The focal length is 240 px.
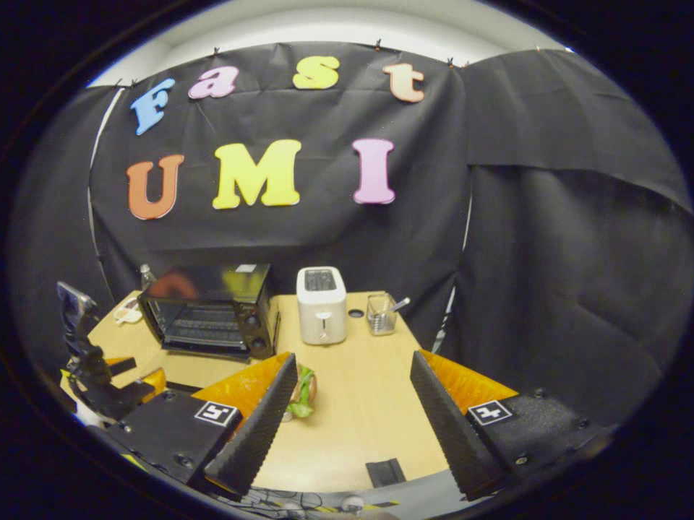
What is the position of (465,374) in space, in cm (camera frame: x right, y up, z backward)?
(6.4, -7.0, -9.8)

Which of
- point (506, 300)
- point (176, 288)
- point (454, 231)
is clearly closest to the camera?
point (176, 288)

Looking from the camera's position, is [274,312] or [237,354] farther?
[274,312]

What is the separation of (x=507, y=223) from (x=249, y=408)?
2.995 feet

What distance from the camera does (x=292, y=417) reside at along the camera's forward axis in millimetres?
363

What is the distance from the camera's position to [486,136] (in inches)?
27.02

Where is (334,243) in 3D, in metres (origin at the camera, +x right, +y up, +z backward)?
(-0.050, 0.076, -0.914)

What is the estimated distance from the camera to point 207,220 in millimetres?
791

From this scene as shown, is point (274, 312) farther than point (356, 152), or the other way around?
point (356, 152)

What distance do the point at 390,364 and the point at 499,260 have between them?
599mm

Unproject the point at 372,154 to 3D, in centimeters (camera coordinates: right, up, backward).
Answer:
(10.1, 47.3, -82.1)

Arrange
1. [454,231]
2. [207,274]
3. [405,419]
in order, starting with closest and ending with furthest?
[405,419], [207,274], [454,231]

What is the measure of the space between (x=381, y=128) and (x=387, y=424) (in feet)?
3.54

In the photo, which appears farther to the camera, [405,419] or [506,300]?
[506,300]

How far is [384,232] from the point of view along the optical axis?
940mm

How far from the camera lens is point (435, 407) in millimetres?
83

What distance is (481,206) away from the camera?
828 millimetres

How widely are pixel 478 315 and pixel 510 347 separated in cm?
23.9

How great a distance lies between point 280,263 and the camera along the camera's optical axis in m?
0.90

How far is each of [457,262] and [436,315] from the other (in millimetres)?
346

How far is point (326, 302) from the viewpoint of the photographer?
0.58 meters

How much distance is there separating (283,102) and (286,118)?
0.299 feet

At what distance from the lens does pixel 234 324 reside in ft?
1.87
